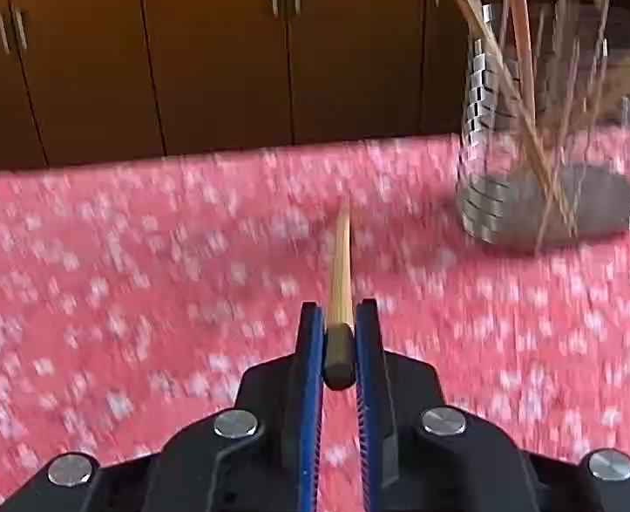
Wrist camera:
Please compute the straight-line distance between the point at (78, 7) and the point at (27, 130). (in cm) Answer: 39.8 cm.
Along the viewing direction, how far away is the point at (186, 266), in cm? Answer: 31.2 cm.
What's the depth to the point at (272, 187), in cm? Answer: 37.5 cm.
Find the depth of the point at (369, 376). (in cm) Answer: 9.7 cm.
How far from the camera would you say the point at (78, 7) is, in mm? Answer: 1155 mm.
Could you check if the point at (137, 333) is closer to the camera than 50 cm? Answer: Yes.
